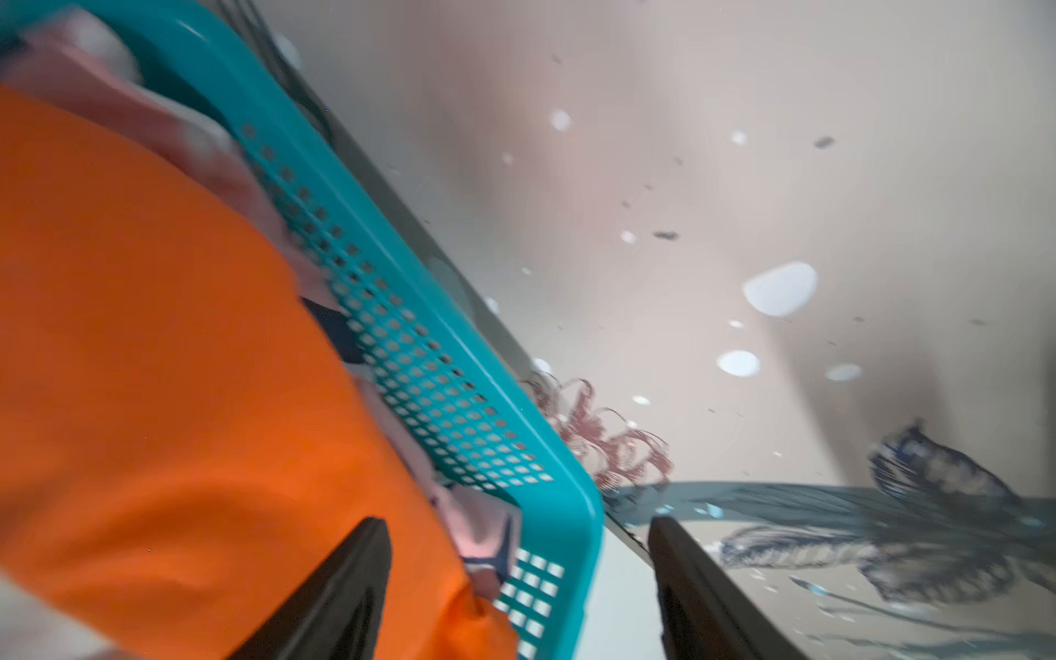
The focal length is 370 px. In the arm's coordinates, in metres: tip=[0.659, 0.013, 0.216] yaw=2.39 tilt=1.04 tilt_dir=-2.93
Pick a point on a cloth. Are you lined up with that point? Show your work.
Cloth: at (199, 457)
Where the gripper would land if lowered vertically: (372, 500)
Gap right in the image ≈ -0.061 m
Gap up in the image ≈ 0.017 m
Image right, in the arm's axes = (cos(yaw), sin(yaw)) = (cos(2.39), sin(2.39)) = (-0.731, 0.683)
Image up, in the arm's axes = (-sin(yaw), cos(yaw)) = (-0.683, -0.731)
Move = gap right × image right + gap up × image up = -0.061 × (-0.731, 0.683) + 0.017 × (-0.683, -0.731) = (0.033, -0.054) m
Goal = tip + move = (0.659, 0.013) + (0.033, -0.054) = (0.692, -0.041) m
Length of the move = √(0.033² + (-0.054)²) = 0.063 m
Lined up (within 0.02 m)? 0.063 ≥ 0.02, so no
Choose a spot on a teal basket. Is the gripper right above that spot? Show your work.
Teal basket: at (460, 402)
Where the gripper would land if lowered vertically: (372, 500)
Gap right in the image ≈ 0.061 m
Gap up in the image ≈ 0.046 m
Image right, in the arm's axes = (cos(yaw), sin(yaw)) = (cos(2.39), sin(2.39)) = (-0.731, 0.683)
Image up, in the arm's axes = (-sin(yaw), cos(yaw)) = (-0.683, -0.731)
Move = gap right × image right + gap up × image up = 0.061 × (-0.731, 0.683) + 0.046 × (-0.683, -0.731) = (-0.076, 0.008) m
Goal = tip + move = (0.659, 0.013) + (-0.076, 0.008) = (0.583, 0.021) m
Length of the move = √((-0.076)² + 0.008²) = 0.076 m
Lined up (within 0.02 m)? 0.076 ≥ 0.02, so no
